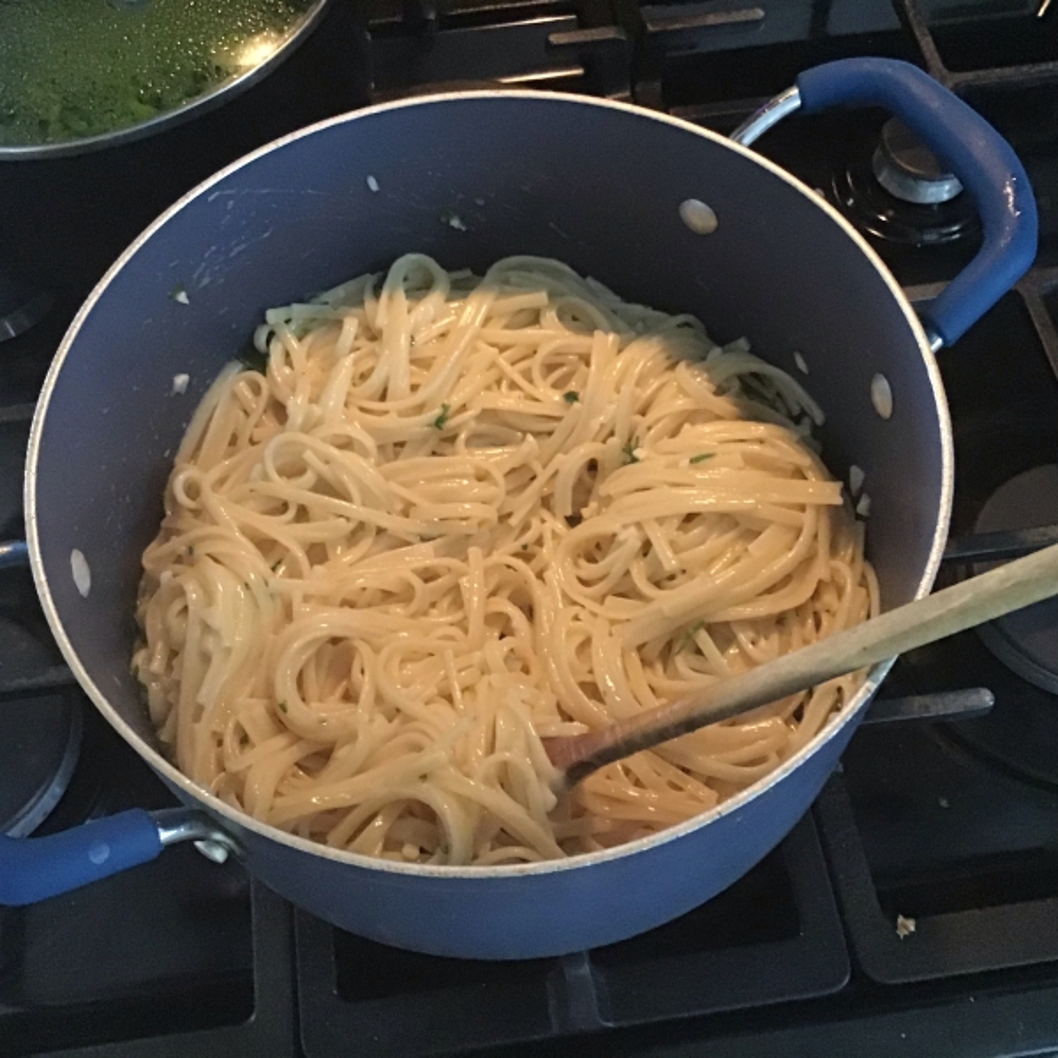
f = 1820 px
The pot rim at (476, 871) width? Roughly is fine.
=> 24 cm
